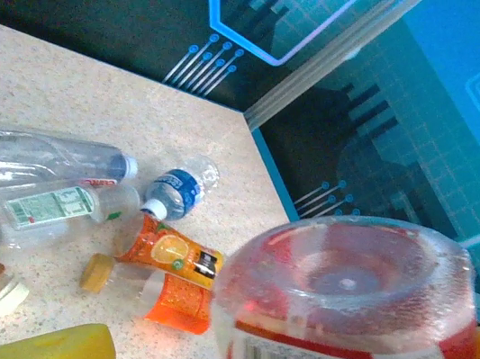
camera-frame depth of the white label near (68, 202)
about 34.4 centimeters
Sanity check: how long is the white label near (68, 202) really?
about 7.3 centimeters
